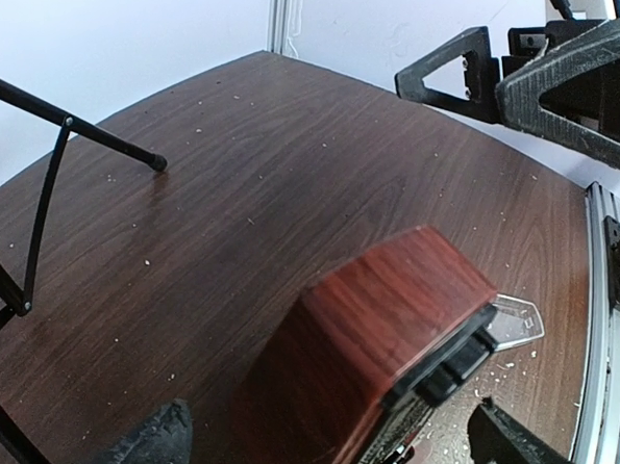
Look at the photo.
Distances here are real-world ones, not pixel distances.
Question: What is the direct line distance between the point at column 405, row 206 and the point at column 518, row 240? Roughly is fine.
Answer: About 15cm, straight-line.

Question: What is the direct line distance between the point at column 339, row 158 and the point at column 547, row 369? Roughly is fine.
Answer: About 33cm, straight-line.

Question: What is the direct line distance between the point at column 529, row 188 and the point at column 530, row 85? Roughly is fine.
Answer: About 43cm, straight-line.

